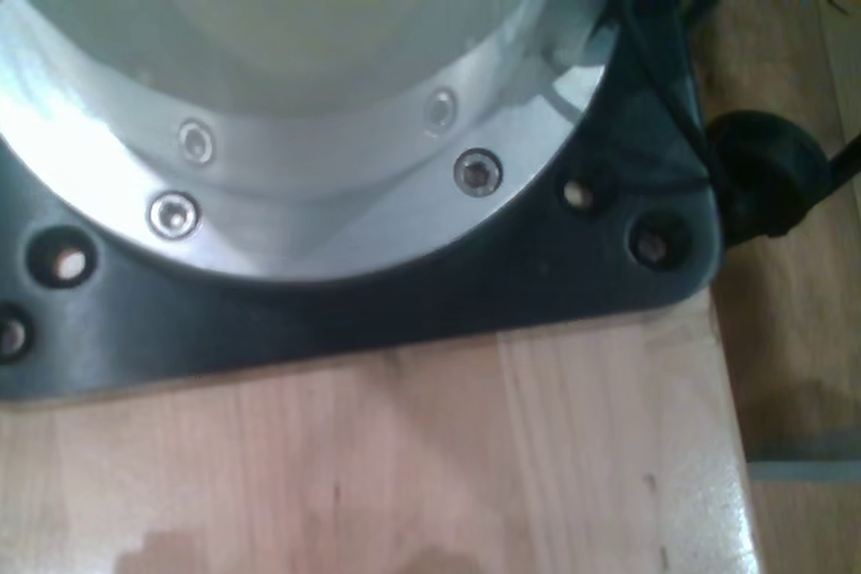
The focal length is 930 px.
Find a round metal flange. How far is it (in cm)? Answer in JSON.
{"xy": [284, 194], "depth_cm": 12.7}
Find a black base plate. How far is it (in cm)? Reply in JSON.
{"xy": [148, 320], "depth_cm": 17.1}
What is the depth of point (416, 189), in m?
0.139
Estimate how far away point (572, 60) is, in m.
0.139
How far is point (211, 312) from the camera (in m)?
0.162
